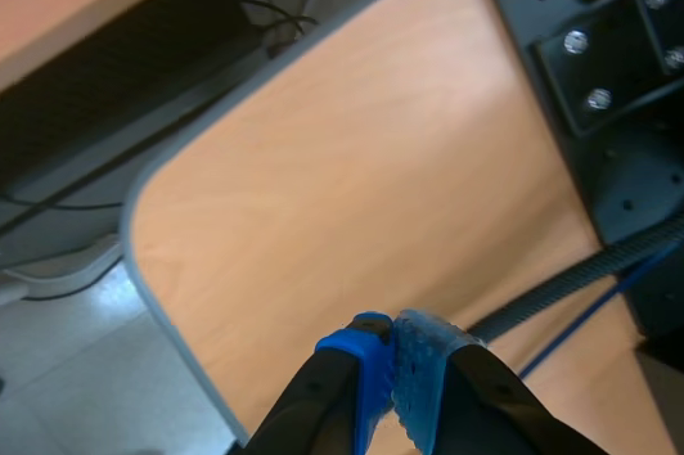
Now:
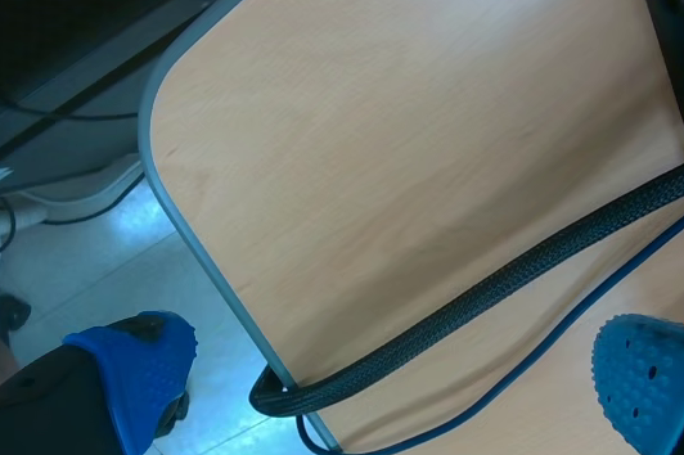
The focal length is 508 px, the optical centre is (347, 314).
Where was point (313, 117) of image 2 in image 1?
[274, 217]
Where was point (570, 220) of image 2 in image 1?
[501, 303]
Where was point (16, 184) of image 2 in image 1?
[0, 264]
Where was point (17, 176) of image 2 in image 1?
[2, 258]
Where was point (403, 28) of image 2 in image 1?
[350, 146]
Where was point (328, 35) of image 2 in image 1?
[287, 151]
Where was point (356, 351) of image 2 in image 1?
hidden
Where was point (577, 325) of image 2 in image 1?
hidden
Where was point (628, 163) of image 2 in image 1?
[547, 255]
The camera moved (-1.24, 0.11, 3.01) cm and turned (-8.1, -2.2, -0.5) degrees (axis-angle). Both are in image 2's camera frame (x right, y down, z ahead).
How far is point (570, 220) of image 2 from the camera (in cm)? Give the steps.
Same point in image 1: (501, 303)
Lens distortion: small
Corrected for the turn = (501, 303) rotated by (8.1, 2.2, 0.5) degrees = (525, 231)
Parallax in x = 525 − 570 = -45 px
Pixels from centre = 525 − 347 = 178 px
Depth = (focal length × move right − pixels from centre × move ahead) ÷ parallax = (508 × (-1.24) − 178 × 3.01) ÷ (-45) = (-629.92 − 535.78) ÷ (-45) = -1165.7 ÷ (-45) = 25.9 cm
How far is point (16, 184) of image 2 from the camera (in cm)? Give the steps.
Same point in image 1: (0, 264)
Lens distortion: small
Corrected for the turn = (0, 264) rotated by (8.1, 2.2, 0.5) degrees = (21, 189)
Parallax in x = 21 − 16 = 5 px, too small to triangulate
Estimated depth ≈ 64.0 cm
